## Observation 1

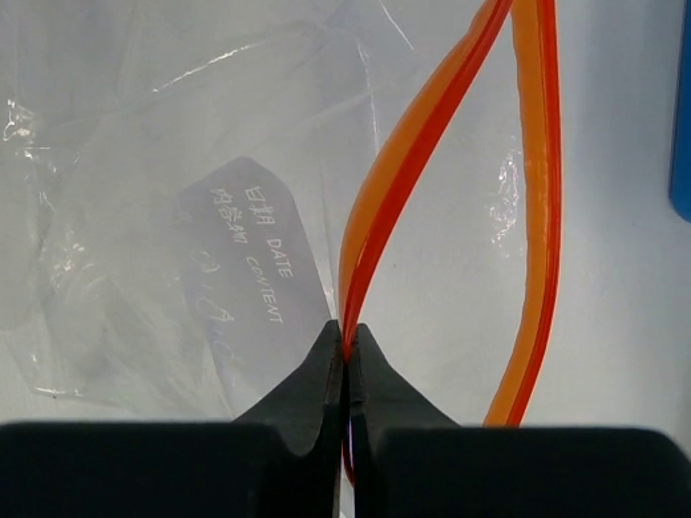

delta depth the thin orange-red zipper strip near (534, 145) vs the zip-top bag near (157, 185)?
Approximately 57 mm.
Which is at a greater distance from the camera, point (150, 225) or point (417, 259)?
Point (417, 259).
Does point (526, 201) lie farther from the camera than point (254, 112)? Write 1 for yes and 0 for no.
1
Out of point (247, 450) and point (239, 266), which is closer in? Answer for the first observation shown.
Point (247, 450) is closer to the camera.
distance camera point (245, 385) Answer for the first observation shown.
Close to 341 mm.
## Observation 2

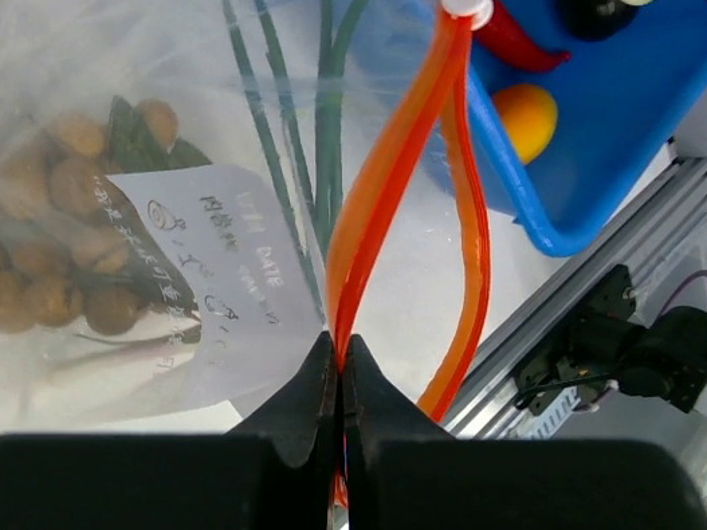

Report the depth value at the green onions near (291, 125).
About 351 mm from the camera.
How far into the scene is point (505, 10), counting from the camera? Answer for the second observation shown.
Around 410 mm.
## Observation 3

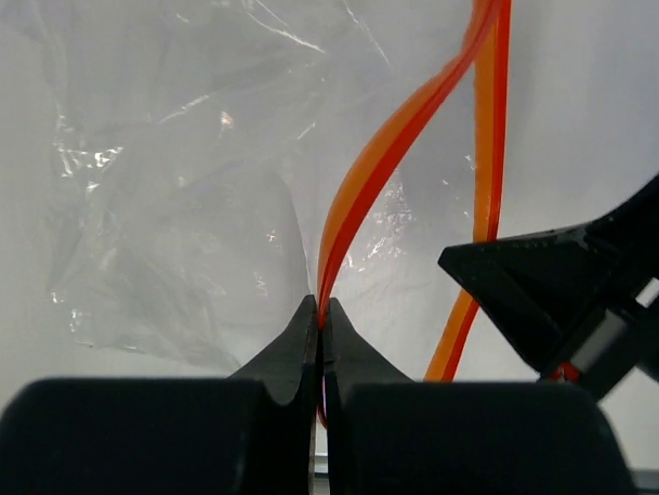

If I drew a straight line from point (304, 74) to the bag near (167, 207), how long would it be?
About 141 mm, straight-line.
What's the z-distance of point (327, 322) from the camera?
I'd estimate 118 mm.
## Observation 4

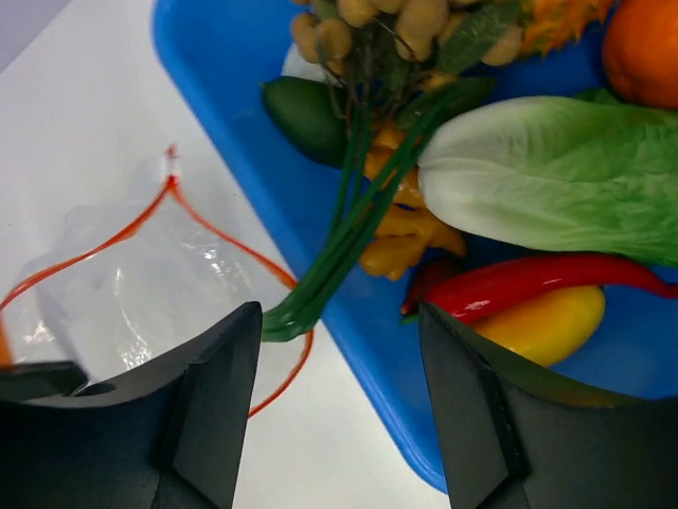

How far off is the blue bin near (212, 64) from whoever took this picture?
It's 305 mm away.
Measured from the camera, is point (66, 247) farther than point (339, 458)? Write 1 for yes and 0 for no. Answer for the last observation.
1
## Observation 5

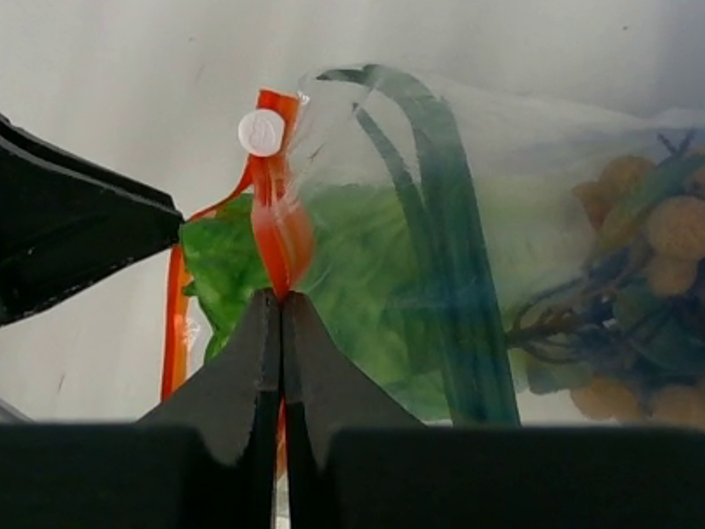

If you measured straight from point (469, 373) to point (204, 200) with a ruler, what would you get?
Straight line: 306 mm.
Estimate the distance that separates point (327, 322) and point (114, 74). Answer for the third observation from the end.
roughly 275 mm
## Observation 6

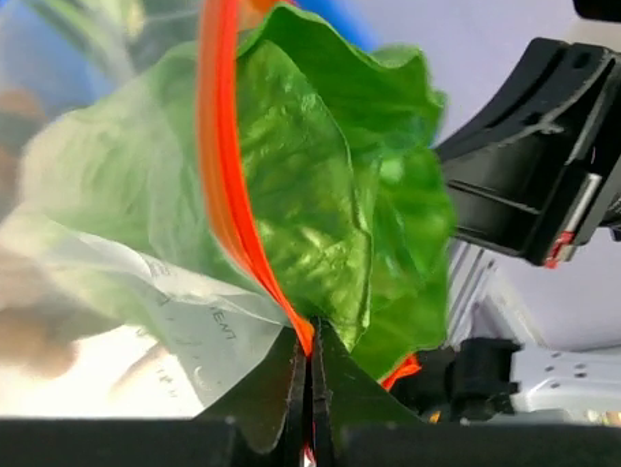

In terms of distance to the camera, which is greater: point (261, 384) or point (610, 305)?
Probably point (610, 305).
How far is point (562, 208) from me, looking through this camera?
248 mm.
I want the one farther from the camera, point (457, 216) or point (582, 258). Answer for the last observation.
The more distant is point (582, 258).
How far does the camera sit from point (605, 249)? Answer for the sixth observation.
It's 773 mm away.
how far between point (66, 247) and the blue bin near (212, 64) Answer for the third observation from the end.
About 360 mm, straight-line.
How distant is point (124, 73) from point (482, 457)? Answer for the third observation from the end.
~535 mm
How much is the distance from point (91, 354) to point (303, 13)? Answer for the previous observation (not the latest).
Approximately 314 mm.
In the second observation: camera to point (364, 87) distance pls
The camera is 356 mm from point (364, 87).
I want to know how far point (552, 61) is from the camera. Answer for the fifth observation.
Its depth is about 399 mm.
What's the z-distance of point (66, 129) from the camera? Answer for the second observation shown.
292 mm.
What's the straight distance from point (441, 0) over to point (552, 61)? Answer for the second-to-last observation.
I'd say 83 mm.
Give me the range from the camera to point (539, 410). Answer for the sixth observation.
562 mm from the camera.
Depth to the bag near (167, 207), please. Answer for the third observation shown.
Depth: 315 mm.
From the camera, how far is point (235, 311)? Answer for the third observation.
Approximately 332 mm.
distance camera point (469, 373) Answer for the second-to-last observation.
246 mm from the camera.
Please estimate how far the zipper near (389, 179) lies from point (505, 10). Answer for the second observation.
About 347 mm.
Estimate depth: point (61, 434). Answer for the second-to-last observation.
Looks like 34 mm.
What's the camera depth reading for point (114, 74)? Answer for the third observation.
Close to 297 mm.
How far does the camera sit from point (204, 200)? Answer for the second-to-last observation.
The camera is 498 mm from point (204, 200).
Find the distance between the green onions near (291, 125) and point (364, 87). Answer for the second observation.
roughly 56 mm
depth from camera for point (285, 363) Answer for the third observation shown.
Close to 87 mm.
